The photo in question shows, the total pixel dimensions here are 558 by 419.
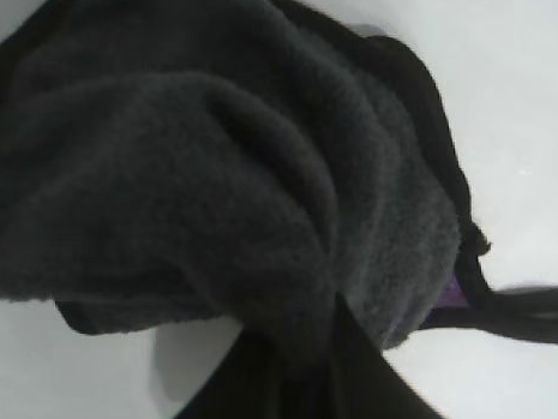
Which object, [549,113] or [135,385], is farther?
[135,385]

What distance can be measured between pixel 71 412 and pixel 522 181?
0.164 meters

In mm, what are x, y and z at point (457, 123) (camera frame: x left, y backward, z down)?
(-53, -180, -26)

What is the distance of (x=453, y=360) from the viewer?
212 millimetres

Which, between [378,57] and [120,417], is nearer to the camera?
[378,57]

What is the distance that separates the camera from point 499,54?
175mm

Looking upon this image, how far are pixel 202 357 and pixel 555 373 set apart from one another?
0.120m

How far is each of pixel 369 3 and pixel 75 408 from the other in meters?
0.161

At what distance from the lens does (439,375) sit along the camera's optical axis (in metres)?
0.213

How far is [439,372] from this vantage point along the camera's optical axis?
8.39 inches

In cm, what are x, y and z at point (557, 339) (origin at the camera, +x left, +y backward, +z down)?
(-9.1, -20.3, 4.2)

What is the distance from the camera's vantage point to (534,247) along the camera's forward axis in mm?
194

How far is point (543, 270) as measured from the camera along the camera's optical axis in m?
0.197

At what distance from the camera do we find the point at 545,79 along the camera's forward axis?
17.8cm

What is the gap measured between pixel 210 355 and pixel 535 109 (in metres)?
0.128

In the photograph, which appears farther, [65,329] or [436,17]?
[65,329]

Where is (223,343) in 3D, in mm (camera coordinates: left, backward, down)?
(18, -205, 44)

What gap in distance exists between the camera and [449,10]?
0.171 meters

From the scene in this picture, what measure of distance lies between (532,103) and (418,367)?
95mm

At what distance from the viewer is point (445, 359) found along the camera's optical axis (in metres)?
0.212
